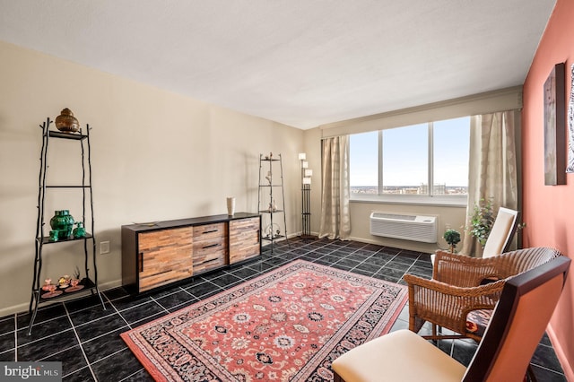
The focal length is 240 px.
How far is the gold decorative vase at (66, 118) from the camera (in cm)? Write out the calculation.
Opposite edges: (54, 123), (79, 123)
True span ~ 24.1 cm
Span in pixels = 79 - 54 = 25 px
Depth = focal length * true span / span in pixels = 240 * 24.1 / 25 = 231.4 cm
